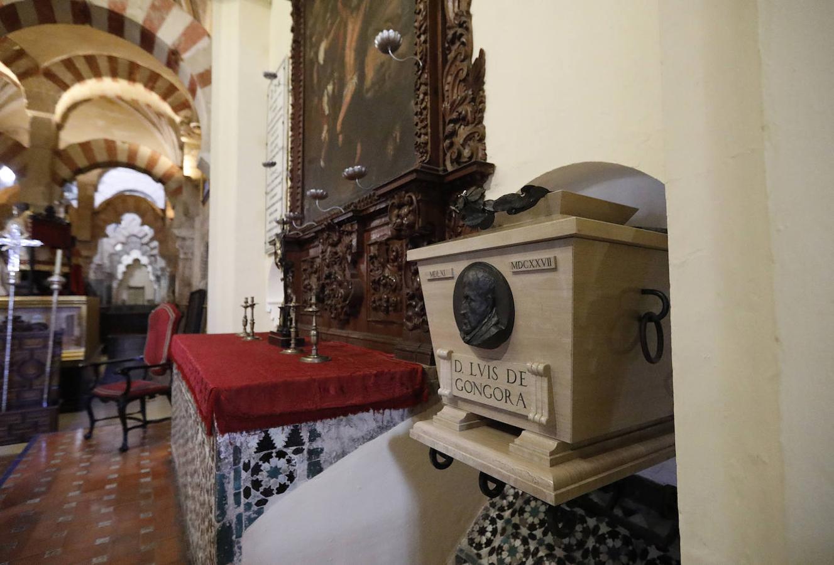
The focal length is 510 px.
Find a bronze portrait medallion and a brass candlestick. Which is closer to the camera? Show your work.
Bronze portrait medallion: pixel (482, 306), depth: about 144.7 cm
Brass candlestick: pixel (314, 338), depth: about 234.1 cm
Comparison: 144.7 < 234.1
Answer: bronze portrait medallion
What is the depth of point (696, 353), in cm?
99.4
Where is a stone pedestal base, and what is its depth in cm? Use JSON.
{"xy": [540, 452], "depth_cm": 131.8}
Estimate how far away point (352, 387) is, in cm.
203.2
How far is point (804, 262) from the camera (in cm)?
88.1
